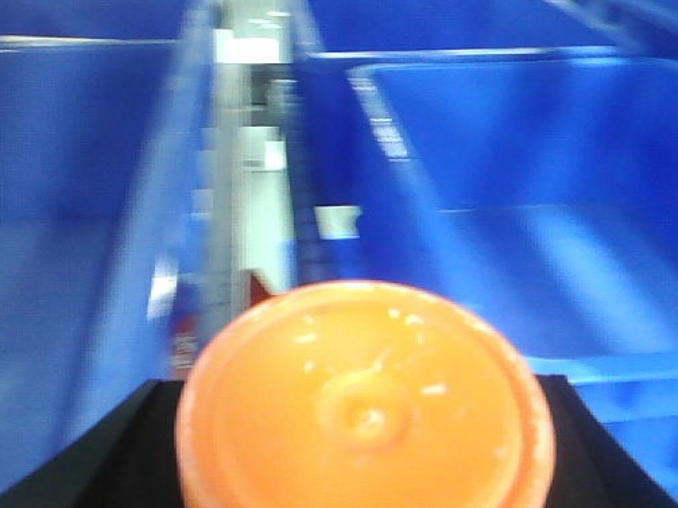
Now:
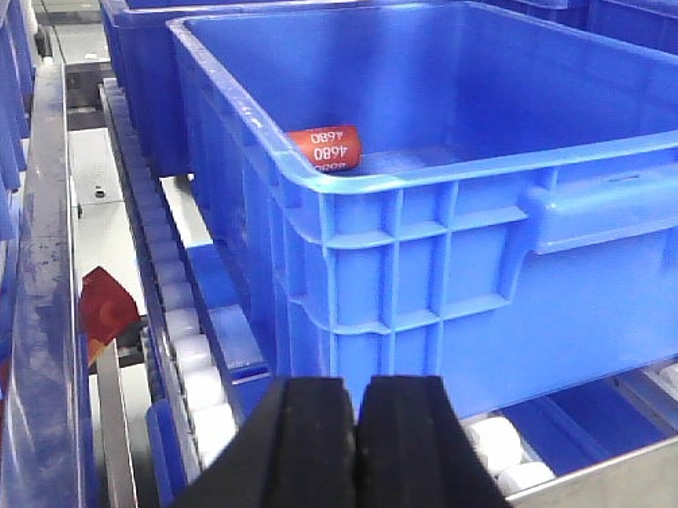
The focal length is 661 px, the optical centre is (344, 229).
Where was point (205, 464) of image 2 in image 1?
out of view
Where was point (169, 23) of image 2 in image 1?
[350, 73]
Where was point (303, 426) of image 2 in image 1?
on the gripper
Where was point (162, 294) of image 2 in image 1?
hidden
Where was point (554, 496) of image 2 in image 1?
out of view
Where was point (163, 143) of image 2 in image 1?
[330, 177]
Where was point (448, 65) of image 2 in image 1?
[634, 124]
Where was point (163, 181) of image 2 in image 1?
[325, 211]
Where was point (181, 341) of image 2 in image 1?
hidden
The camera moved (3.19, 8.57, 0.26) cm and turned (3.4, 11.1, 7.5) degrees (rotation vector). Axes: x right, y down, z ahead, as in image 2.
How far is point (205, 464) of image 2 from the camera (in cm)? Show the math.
In image 1: out of view, so can't triangulate
Estimated depth ~ 35.9 cm
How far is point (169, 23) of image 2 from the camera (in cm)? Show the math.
In image 1: (350, 73)
Lens distortion: small
With the camera's turn undone = (350, 73) rotated by (-3.4, -11.1, -7.5) degrees = (203, 120)
Shift in y = 120 - 23 = 97 px
Pixels from centre = 120 - 229 = -109 px
Depth = (focal length * move down - pixels from centre * move ahead) / shift = (661 * 8.57 - (-109) * 0.26) / 97 = (5664.77 - (-28.34)) / 97 = 5693.11 / 97 = 58.7 cm
